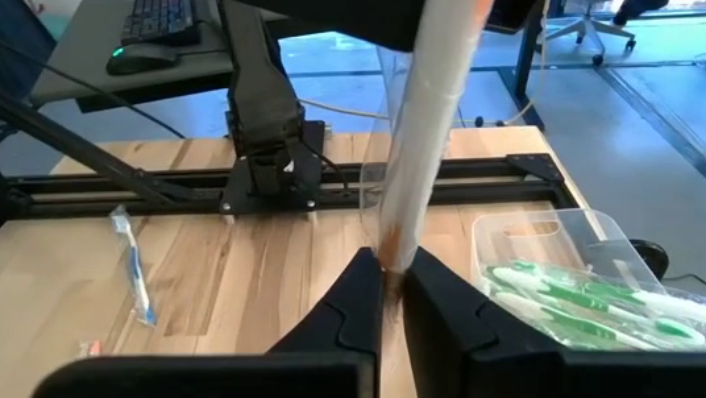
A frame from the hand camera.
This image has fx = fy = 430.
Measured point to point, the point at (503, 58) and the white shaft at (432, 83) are 3.29 m apart.
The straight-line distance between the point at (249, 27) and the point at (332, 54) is 3.02 m.
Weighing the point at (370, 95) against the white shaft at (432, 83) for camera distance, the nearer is the white shaft at (432, 83).
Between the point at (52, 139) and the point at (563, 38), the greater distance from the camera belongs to the point at (563, 38).
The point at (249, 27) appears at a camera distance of 0.45 m.
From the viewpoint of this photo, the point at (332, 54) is 3.32 m away.
